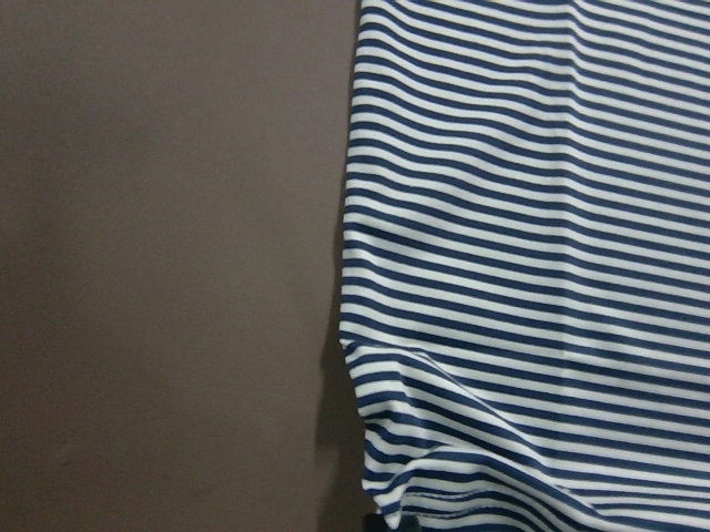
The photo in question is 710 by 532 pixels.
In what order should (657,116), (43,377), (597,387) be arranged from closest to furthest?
1. (43,377)
2. (597,387)
3. (657,116)

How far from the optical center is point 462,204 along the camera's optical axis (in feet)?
0.626

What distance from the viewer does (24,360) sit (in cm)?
16.4

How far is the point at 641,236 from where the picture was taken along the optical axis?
19.9 cm

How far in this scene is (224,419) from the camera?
169 millimetres

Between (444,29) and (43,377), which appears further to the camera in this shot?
(444,29)

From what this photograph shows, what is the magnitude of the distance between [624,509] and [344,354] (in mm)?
109

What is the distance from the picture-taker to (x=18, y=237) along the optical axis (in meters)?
0.169

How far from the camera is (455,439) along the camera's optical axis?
0.170m

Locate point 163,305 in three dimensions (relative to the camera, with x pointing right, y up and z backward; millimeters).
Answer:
(-64, -12, -171)

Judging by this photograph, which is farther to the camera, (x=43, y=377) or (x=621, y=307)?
(x=621, y=307)

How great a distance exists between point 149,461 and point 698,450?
0.635 feet

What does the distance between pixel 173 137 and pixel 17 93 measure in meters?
0.054

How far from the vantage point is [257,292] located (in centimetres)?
17.6

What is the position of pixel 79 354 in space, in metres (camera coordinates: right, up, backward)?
(-0.089, -0.027, -0.166)

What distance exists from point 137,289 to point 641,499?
7.35 inches

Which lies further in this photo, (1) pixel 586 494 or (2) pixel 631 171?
(2) pixel 631 171

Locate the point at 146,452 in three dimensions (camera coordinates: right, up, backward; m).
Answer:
(-0.067, -0.059, -0.164)

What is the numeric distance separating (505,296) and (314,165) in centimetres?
8.4

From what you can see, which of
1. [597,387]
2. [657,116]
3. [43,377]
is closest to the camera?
[43,377]

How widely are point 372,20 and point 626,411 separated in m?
0.173

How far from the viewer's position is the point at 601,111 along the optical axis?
0.677 feet

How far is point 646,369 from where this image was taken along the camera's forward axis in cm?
19.0
